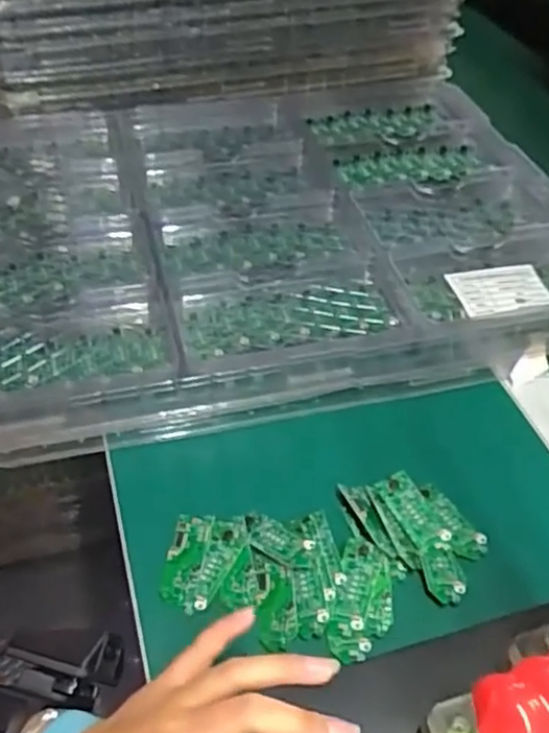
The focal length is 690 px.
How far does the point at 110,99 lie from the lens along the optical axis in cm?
78.4

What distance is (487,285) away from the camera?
0.566 metres

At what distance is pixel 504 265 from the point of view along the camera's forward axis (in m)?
0.589

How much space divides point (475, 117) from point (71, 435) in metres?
0.538

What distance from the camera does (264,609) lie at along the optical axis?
38.9cm

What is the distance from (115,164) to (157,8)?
0.621 feet

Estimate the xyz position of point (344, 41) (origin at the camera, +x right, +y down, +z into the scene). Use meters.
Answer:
(0.081, -0.374, 0.837)

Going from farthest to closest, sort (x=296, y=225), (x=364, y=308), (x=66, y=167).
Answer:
(x=66, y=167), (x=296, y=225), (x=364, y=308)

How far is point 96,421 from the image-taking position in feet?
1.524

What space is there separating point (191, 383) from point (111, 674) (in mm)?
190

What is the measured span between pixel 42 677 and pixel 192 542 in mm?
111

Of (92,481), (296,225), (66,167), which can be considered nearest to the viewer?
(296,225)

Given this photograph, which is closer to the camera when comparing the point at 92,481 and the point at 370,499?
the point at 370,499

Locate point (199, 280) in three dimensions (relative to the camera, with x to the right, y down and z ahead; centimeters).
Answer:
(-5.9, -6.7, 55.0)

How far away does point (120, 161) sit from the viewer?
68.2 cm

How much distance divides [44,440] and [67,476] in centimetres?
60.5

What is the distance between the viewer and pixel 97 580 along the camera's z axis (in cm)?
110.2

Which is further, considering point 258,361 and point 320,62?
point 320,62

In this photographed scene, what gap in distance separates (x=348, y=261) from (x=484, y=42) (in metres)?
0.719

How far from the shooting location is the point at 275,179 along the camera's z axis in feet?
2.244

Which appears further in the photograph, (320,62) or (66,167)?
(320,62)

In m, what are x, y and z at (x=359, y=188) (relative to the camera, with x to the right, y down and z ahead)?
(0.078, -0.161, 0.651)

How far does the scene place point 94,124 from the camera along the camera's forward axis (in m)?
0.738
